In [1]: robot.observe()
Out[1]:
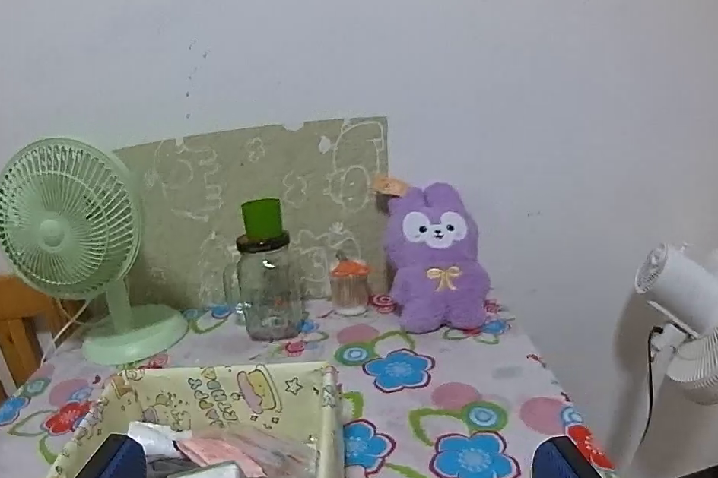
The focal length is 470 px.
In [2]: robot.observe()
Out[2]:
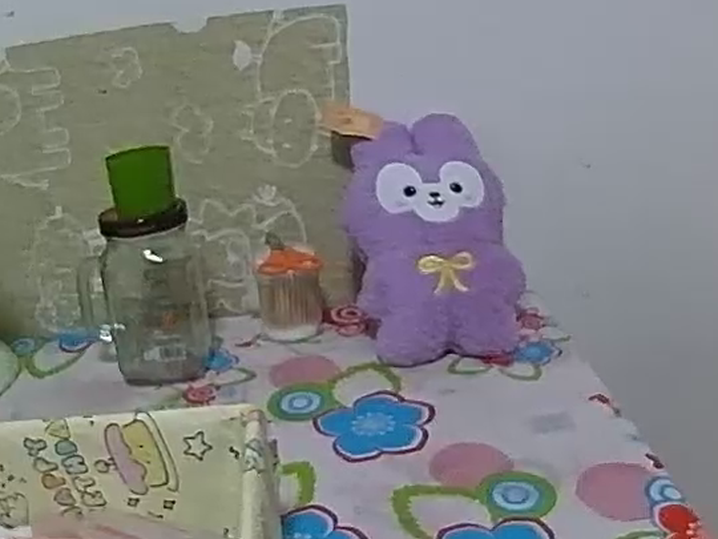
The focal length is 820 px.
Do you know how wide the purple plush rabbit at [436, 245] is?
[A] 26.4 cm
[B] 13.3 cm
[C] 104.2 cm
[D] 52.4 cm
B
